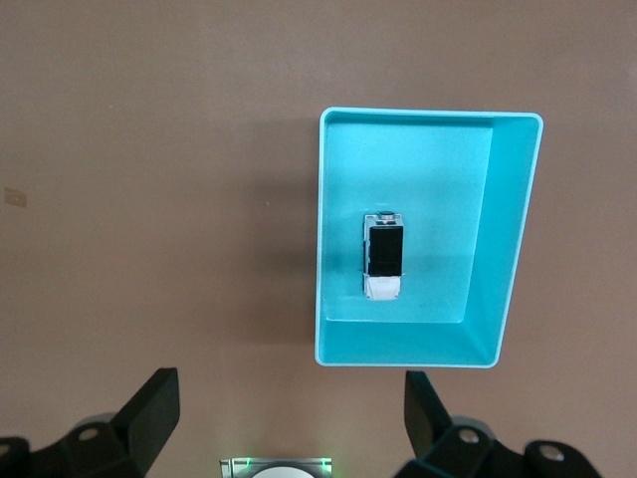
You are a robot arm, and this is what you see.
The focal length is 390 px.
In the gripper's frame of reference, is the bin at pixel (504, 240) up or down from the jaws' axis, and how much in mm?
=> 23 up
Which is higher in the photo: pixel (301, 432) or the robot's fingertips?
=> The robot's fingertips
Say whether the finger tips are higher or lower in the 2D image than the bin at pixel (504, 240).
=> Lower
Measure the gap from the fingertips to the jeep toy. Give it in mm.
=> 362
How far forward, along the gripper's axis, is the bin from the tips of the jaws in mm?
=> 317
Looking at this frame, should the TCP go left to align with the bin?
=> No
